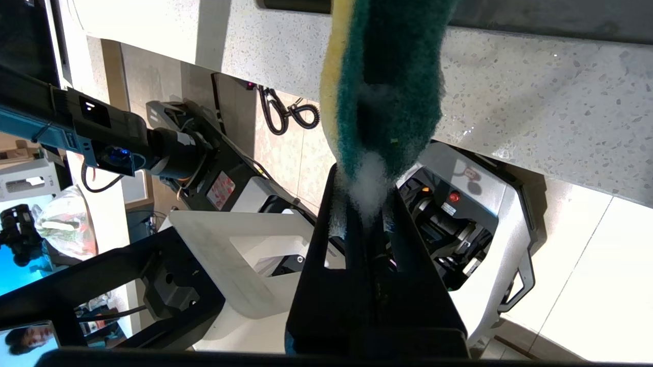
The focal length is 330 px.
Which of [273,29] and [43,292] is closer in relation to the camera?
[43,292]

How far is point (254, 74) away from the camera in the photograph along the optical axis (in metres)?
0.484

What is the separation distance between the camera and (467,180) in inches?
36.12

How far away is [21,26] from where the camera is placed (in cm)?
99.3

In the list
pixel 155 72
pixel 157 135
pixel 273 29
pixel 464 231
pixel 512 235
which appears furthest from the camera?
pixel 155 72

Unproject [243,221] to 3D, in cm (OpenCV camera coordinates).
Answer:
(-9.5, 4.4, 38.0)

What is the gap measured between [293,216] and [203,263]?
0.731ft

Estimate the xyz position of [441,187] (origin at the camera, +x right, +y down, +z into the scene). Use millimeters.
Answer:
(340, 10, 976)

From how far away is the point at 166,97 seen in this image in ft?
7.990

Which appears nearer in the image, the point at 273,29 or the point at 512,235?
the point at 273,29

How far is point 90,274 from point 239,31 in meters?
0.379

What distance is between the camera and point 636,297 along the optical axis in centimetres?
89.7

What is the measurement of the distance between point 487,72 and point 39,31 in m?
1.330

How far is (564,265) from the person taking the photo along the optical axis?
3.272ft

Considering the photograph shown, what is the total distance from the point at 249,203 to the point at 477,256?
764mm

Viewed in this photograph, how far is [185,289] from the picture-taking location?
260mm

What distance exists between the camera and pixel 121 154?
1.593 feet

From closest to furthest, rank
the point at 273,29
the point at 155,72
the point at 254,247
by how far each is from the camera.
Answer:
1. the point at 254,247
2. the point at 273,29
3. the point at 155,72

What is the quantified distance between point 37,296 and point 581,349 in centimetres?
133.1

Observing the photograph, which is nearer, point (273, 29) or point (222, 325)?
point (222, 325)

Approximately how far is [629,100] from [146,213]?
3564 millimetres

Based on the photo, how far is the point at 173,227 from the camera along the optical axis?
29.7cm

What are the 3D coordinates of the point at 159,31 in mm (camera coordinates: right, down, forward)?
(-329, -300, 648)
